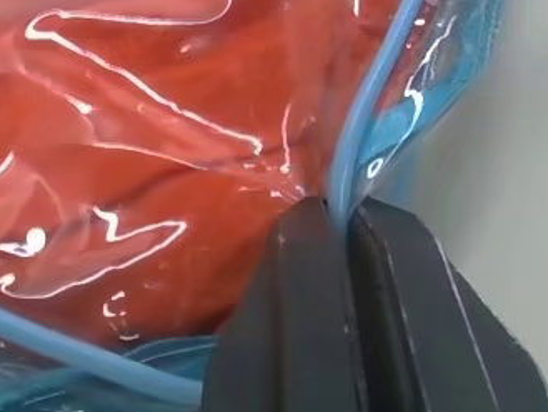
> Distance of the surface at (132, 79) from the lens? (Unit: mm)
114 millimetres
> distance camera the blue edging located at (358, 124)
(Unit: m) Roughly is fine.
0.10 metres
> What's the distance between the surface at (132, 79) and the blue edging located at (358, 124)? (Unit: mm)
43 millimetres
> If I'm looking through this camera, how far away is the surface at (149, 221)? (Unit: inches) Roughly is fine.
4 inches
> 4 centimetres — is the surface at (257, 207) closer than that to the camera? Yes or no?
no
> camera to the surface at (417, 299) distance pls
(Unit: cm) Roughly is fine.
7 centimetres
